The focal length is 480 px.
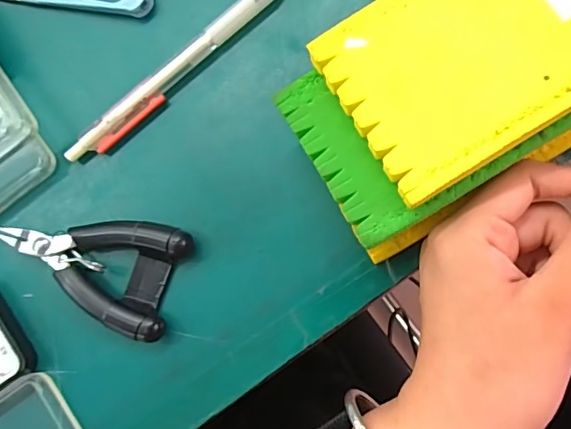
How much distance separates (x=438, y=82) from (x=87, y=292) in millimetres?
189

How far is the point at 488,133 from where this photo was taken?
0.17m

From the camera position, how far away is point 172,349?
243 millimetres

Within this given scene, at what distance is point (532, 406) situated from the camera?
0.17 meters

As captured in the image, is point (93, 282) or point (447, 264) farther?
point (93, 282)

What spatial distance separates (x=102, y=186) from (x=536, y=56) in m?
0.21

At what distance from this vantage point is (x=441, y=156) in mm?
178

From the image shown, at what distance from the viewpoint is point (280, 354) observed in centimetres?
23.5

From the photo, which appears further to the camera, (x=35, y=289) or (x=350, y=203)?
(x=35, y=289)

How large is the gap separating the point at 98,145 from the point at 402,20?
16.0 centimetres

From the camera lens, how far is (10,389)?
250 mm

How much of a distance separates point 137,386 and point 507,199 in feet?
0.63

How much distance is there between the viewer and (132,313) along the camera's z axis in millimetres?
240

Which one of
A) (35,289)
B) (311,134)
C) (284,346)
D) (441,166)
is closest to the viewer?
(441,166)

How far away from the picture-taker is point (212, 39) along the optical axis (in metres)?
0.25

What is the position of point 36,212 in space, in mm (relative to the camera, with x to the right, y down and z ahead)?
(-125, -1, 266)

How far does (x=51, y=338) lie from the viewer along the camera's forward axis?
0.849ft

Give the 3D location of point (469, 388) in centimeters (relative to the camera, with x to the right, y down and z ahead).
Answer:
(7.1, 6.7, 17.9)

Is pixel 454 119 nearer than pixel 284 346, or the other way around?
pixel 454 119

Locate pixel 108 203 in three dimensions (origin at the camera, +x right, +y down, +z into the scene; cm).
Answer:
(-8.8, -0.6, 26.0)

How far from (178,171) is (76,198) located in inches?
2.14

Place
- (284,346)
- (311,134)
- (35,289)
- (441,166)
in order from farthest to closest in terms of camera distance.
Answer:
(35,289), (284,346), (311,134), (441,166)
